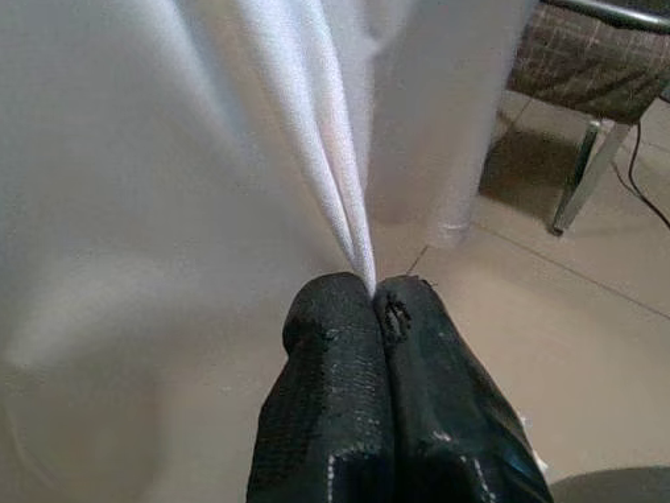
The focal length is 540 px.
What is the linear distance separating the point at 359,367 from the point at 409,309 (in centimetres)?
1.6

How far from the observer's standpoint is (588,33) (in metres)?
0.914

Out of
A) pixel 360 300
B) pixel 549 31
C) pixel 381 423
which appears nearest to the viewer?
pixel 381 423

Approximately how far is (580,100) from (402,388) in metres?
1.039

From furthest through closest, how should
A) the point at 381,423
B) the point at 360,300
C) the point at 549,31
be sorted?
the point at 549,31
the point at 360,300
the point at 381,423

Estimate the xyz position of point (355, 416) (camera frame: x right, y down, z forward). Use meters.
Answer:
(0.002, 0.018, 0.059)

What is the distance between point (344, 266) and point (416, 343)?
3.2 centimetres

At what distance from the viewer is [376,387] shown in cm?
6.4

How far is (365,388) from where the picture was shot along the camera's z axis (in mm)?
63

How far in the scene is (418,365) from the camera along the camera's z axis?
0.066 m

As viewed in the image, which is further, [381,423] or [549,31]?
[549,31]

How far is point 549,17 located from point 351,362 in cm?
102.8

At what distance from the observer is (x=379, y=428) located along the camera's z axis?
60 mm

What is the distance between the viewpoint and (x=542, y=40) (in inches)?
36.69

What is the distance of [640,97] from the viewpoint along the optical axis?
92.3 cm

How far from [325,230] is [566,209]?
3.783ft

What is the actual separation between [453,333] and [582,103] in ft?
3.365

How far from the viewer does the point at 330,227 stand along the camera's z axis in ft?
0.310

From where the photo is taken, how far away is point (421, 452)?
0.192ft

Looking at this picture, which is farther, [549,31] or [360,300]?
[549,31]

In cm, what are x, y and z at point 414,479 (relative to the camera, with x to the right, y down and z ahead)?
(0.9, 2.5, 5.8)

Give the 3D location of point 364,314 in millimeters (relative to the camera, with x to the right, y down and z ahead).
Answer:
(4, 9, 79)
